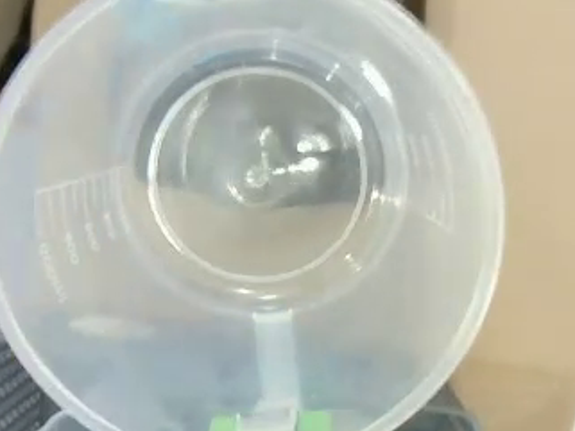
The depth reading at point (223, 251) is 20 cm.
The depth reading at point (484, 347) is 63 cm.
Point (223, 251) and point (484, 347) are 50 cm apart.
